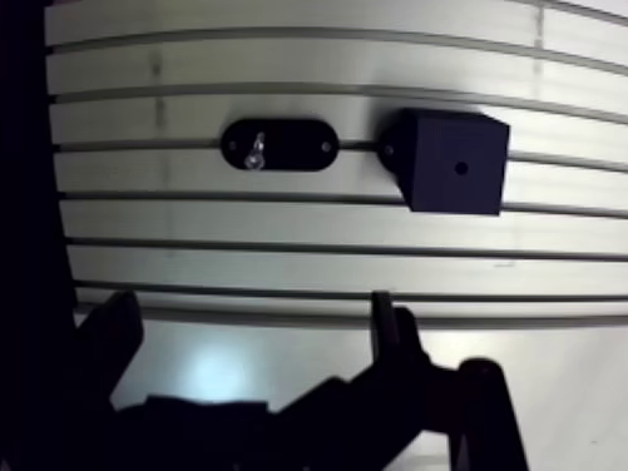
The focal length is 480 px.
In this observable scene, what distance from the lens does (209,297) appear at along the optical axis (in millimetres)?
484

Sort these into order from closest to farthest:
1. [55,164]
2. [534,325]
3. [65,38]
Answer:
[65,38] < [55,164] < [534,325]

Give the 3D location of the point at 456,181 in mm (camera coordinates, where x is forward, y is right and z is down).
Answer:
(359, 110, -43)

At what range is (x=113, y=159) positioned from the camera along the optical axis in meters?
0.435

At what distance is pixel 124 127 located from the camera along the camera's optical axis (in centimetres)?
42.2

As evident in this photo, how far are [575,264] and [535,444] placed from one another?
0.823 ft

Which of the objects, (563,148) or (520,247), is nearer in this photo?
(563,148)

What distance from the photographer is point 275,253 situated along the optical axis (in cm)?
46.3

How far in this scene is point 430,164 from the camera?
1.166 feet

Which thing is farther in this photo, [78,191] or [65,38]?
[78,191]

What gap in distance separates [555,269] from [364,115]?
0.841 feet

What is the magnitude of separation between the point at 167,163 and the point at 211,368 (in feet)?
0.731

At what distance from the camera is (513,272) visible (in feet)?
1.511

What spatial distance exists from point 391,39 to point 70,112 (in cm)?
31.1

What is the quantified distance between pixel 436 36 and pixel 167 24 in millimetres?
241

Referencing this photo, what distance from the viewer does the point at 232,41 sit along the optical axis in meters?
0.393

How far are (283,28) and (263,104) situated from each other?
0.071 m

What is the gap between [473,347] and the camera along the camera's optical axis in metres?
0.479

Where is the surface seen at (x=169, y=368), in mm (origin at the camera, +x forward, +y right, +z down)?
(501, -161, 146)

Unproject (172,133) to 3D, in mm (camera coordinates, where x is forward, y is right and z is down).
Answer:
(423, -131, -94)

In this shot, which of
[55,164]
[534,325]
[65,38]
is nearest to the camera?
[65,38]

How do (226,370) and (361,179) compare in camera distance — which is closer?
(361,179)

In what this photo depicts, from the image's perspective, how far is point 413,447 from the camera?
0.533 metres
